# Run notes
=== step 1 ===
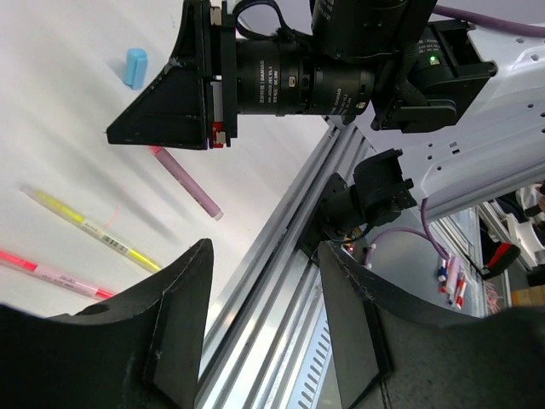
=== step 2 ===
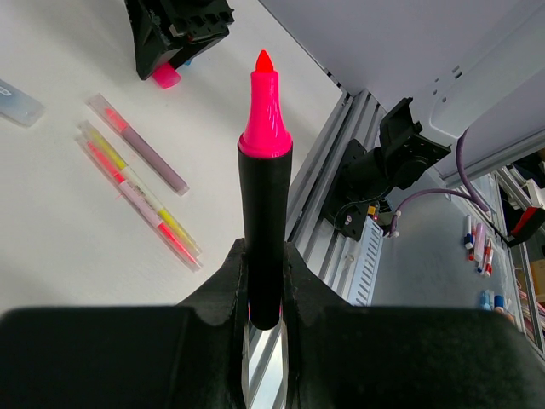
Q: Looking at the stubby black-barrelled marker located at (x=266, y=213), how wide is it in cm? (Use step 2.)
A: That'd be about 1.5 cm.
